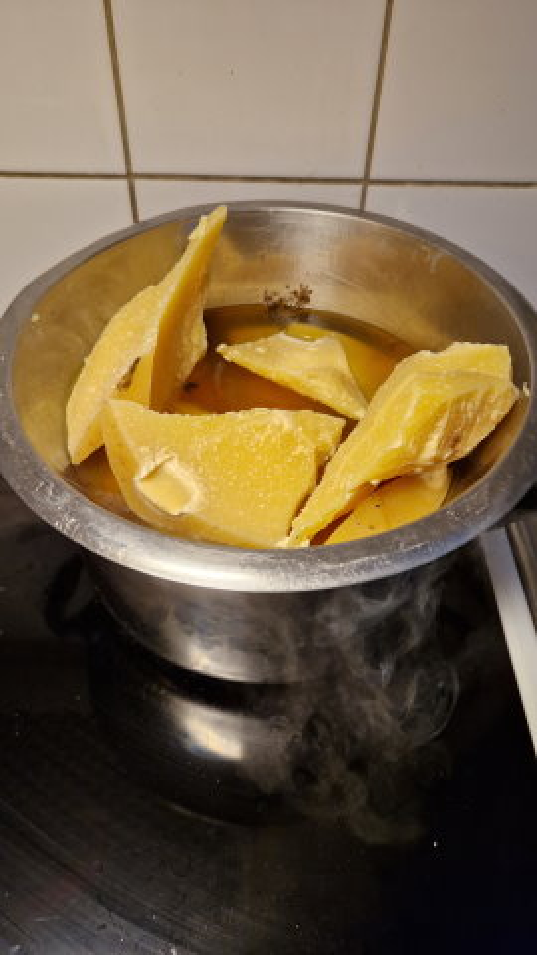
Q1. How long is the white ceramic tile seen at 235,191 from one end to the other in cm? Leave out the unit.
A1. 14.5

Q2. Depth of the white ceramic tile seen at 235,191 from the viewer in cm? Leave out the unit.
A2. 68.8

